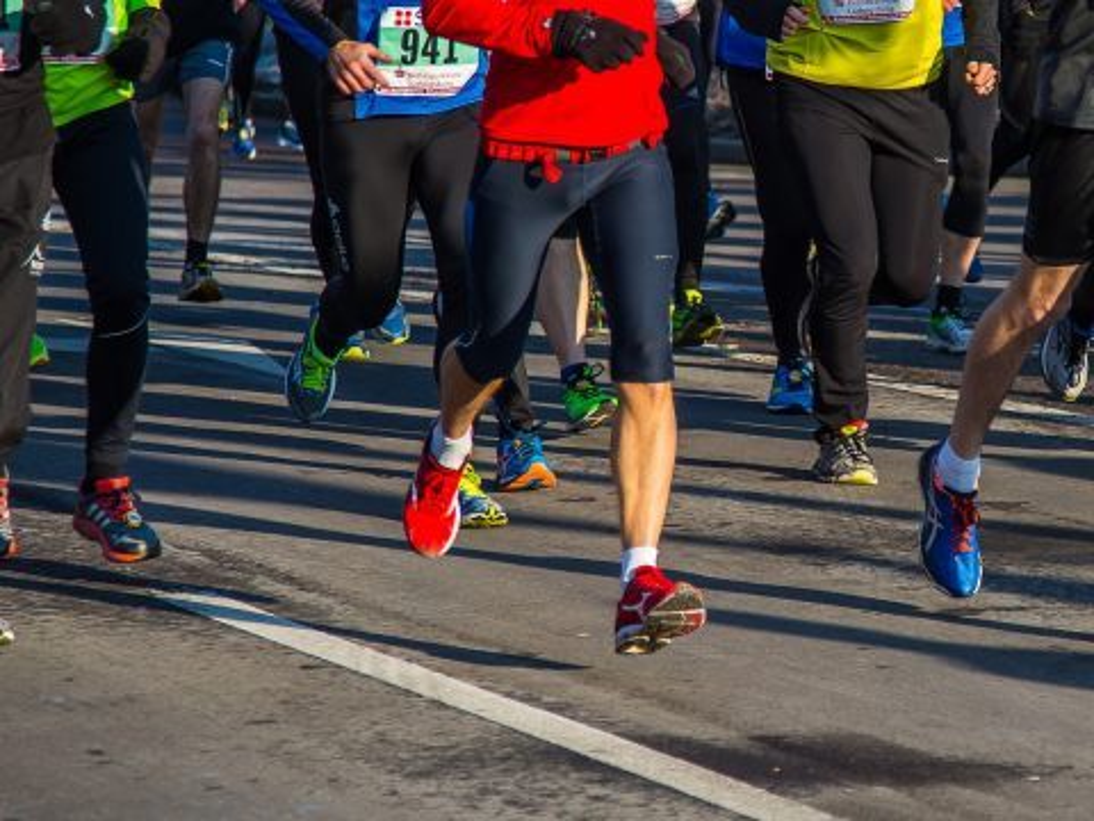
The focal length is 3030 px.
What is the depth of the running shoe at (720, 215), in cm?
1493.8
